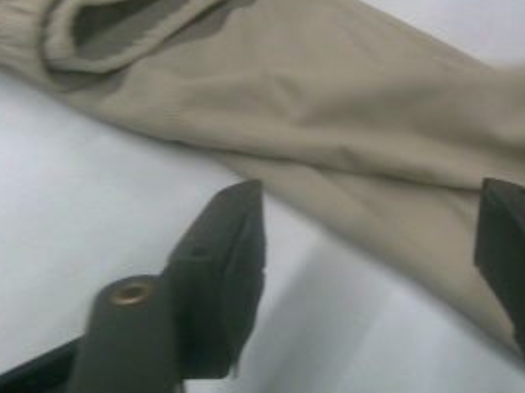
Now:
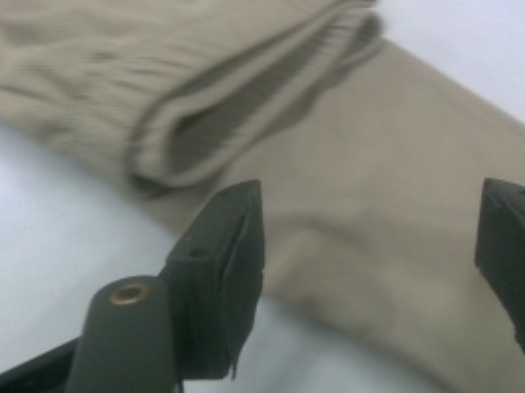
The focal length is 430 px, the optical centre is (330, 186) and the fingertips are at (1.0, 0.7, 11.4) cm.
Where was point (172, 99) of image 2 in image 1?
out of view
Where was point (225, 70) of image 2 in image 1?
out of view
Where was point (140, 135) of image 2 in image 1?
[48, 22]
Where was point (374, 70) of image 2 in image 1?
out of view
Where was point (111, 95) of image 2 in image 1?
out of view
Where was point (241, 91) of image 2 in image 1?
out of view
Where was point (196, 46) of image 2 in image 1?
out of view
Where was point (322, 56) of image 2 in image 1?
out of view
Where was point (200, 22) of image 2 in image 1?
out of view
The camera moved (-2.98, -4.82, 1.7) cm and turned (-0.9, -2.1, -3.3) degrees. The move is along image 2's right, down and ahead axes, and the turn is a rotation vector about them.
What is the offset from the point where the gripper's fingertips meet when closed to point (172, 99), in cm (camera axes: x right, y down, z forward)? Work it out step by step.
Match in image 1: out of view, so can't triangulate
Depth ≈ 13.6 cm
Right of the camera = (x - centre x) · depth / focal length = (172 - 330) · 13.6 / 430 = -5.0 cm
Down from the camera = (y - centre y) · depth / focal length = (99 - 186) · 13.6 / 430 = -2.8 cm
Offset = (right, down, depth) - fingertips = (-5.0, -2.8, 13.6) - (1.0, 0.7, 11.4) = (-6.0, -3.5, 2.2) cm
Between the fingers? no
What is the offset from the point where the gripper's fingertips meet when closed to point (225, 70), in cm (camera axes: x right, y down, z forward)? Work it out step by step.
Match in image 1: out of view, so can't triangulate
Depth ≈ 14.8 cm
Right of the camera = (x - centre x) · depth / focal length = (225 - 330) · 14.8 / 430 = -3.6 cm
Down from the camera = (y - centre y) · depth / focal length = (70 - 186) · 14.8 / 430 = -4.0 cm
Offset = (right, down, depth) - fingertips = (-3.6, -4.0, 14.8) - (1.0, 0.7, 11.4) = (-4.6, -4.7, 3.4) cm
Between the fingers? no
